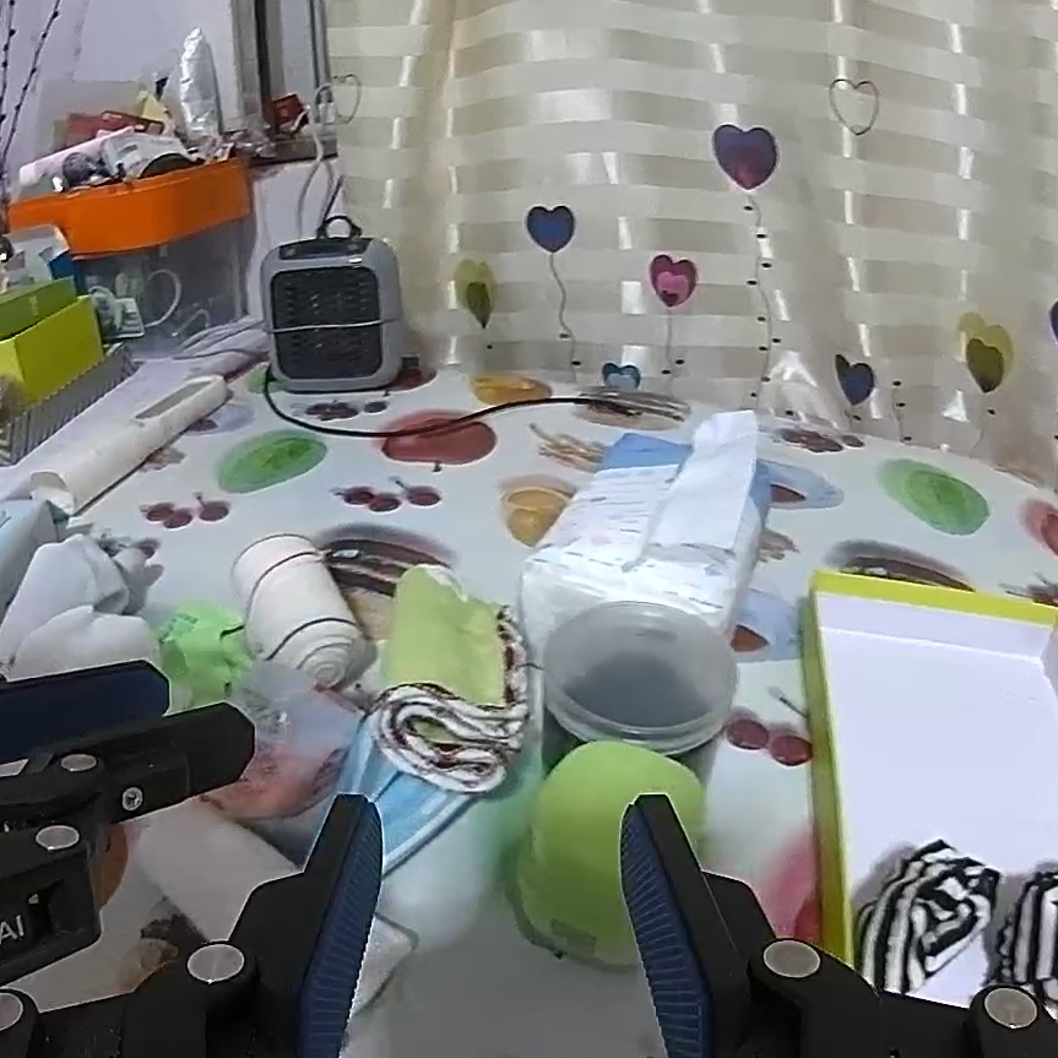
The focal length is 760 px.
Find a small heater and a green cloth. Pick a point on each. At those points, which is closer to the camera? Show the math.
Small heater: pixel (331, 299), depth ≈ 57.1 cm
Green cloth: pixel (440, 631), depth ≈ 27.5 cm
Depths: 27.5 < 57.1
Closer: green cloth
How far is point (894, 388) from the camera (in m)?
0.622
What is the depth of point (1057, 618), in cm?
31.9
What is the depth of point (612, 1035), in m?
0.212
